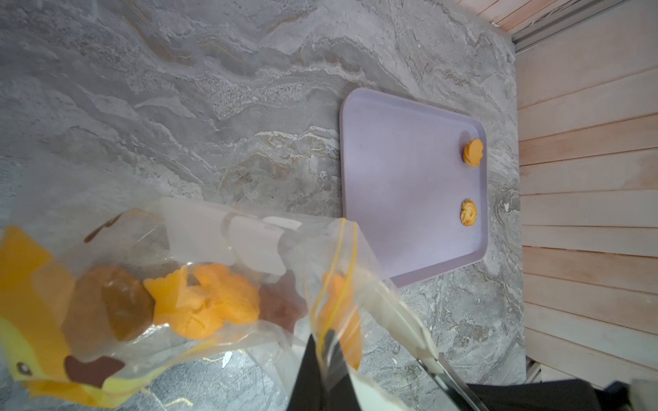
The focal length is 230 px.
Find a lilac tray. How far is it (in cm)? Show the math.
Location: (409, 177)
Edges: (412, 101), (416, 281)
Size in the image = sqrt((416 - 412)**2 + (281 - 101)**2) = 180 px
Actual size ~ 22.6 cm
Depth = focal length * actual size / size in the image = 230 * 22.6 / 180 = 28.9 cm
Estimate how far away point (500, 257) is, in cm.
45.9
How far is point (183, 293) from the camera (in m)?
0.150
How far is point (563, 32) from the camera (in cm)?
46.1
